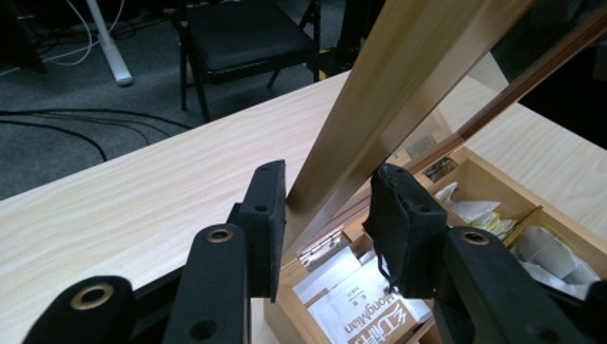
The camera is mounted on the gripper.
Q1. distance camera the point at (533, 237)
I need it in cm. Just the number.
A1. 24.7

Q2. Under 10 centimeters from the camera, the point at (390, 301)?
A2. no

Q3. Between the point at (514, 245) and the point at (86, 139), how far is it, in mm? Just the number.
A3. 1430

